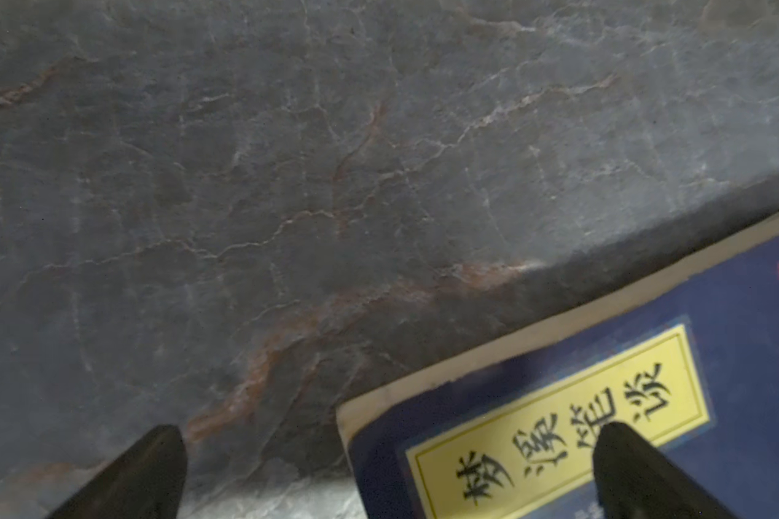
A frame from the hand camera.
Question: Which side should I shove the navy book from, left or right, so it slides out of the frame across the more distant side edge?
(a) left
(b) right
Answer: b

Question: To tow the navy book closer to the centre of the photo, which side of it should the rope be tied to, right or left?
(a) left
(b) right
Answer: a

